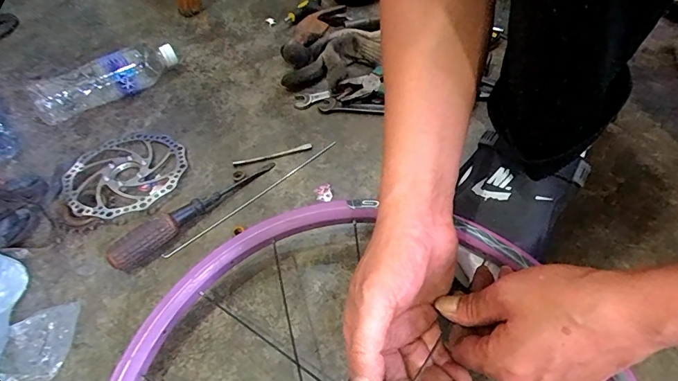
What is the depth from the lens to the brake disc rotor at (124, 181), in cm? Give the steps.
Edges: (61, 194), (187, 157)
Real size across the view ≈ 17.1 cm
Size in pixels = √((187 - 61)² + (194 - 157)²) = 131 px
Focal length ≈ 400 px
Depth = focal length × real size / size in pixels = 400 × 17.1 / 131 = 52.2 cm
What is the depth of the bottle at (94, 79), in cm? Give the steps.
Edges: (35, 107), (175, 53)
Real size across the view ≈ 23.0 cm
Size in pixels = √((175 - 35)² + (107 - 53)²) = 150 px
Depth = focal length × real size / size in pixels = 400 × 23.0 / 150 = 61.3 cm
